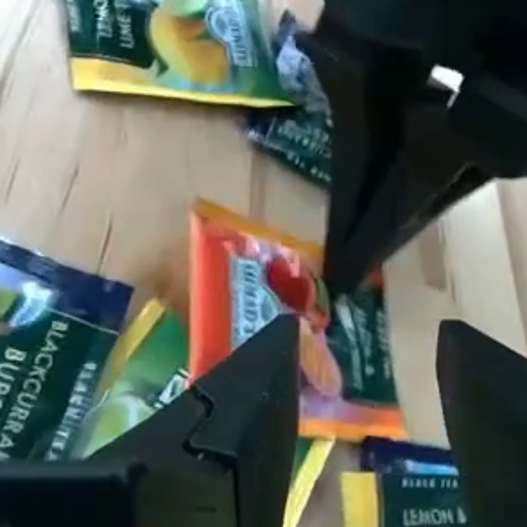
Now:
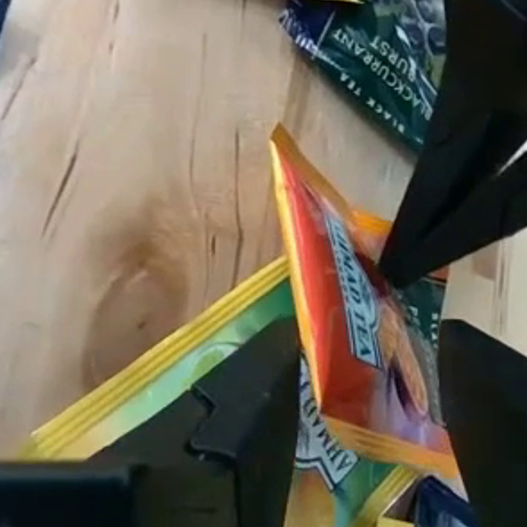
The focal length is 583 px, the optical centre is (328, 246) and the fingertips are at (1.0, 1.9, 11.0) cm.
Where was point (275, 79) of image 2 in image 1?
[240, 166]
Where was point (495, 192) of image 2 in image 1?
[386, 198]
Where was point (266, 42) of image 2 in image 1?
[230, 142]
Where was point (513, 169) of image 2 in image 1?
[393, 179]
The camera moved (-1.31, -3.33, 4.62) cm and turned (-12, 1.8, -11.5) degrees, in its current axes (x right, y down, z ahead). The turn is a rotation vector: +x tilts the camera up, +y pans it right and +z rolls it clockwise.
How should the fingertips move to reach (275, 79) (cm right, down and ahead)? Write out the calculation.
Match in image 1: (240, 166)
Lens distortion: small
With the camera's turn undone = (240, 166) rotated by (12, -1.8, 11.5) degrees = (247, 17)
Disparity in y = 17 - 79 = -62 px
Pixels from centre = 17 - 246 = -229 px
Depth = (focal length × move down - pixels from centre × move ahead) / disparity = (583 × (-3.33) - (-229) × 4.62) / (-62) = (-1941.39 - (-1057.98)) / (-62) = -883.41 / (-62) = 14.2 cm
Right of the camera = (x - centre x) × depth / focal length = (275 - 328) × 14.2 / 583 = -1.3 cm
Down from the camera = (y - centre y) × depth / focal length = (79 - 246) × 14.2 / 583 = -4.1 cm
From the fingertips = (right, down, depth) - fingertips = (-1.3, -4.1, 14.2) - (1.0, 1.9, 11.0) = (-2.3, -6.0, 3.2) cm
Between the fingers? no
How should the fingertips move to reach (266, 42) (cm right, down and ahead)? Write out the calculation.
Match in image 1: (230, 142)
Lens distortion: small
With the camera's turn undone = (230, 142) rotated by (12, -1.8, 11.5) degrees = (241, -12)
Disparity in y = -12 - 42 = -54 px
Pixels from centre = -12 - 246 = -258 px
Depth = (focal length × move down - pixels from centre × move ahead) / disparity = (583 × (-3.33) - (-258) × 4.62) / (-54) = (-1941.39 - (-1191.96)) / (-54) = -749.43 / (-54) = 13.9 cm
Right of the camera = (x - centre x) × depth / focal length = (266 - 328) × 13.9 / 583 = -1.5 cm
Down from the camera = (y - centre y) × depth / focal length = (42 - 246) × 13.9 / 583 = -4.9 cm
From the fingertips = (right, down, depth) - fingertips = (-1.5, -4.9, 13.9) - (1.0, 1.9, 11.0) = (-2.5, -6.8, 2.9) cm
Between the fingers? no
